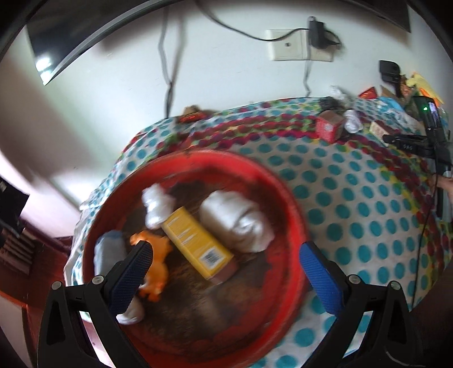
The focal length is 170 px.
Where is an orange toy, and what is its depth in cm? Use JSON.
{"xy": [158, 269], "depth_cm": 17.5}
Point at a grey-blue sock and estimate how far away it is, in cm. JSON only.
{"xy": [109, 252], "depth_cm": 19.7}
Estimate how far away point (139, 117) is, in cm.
40.4
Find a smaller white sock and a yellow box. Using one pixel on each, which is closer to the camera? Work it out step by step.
Smaller white sock: pixel (156, 207), depth ≈ 22.3 cm
Yellow box: pixel (195, 241), depth ≈ 17.0 cm
Comparison: 17.0 < 22.3
Closer: yellow box
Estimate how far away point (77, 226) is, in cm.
48.1
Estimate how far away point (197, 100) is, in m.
0.395
